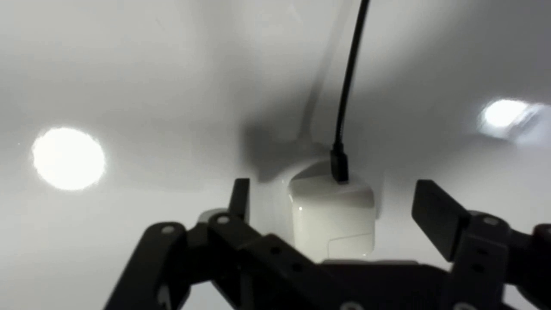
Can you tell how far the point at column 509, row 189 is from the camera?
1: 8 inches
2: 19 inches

1: 8 inches

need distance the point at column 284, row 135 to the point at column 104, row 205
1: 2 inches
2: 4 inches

2: 4 inches

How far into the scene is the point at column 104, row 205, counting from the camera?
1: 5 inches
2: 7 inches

2: 7 inches

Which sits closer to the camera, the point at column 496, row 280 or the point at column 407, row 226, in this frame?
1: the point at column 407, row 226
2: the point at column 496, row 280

2: the point at column 496, row 280

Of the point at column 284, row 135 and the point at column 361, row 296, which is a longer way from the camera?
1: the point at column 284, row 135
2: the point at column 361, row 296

1: the point at column 284, row 135

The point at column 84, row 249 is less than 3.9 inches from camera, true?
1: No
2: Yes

1: No

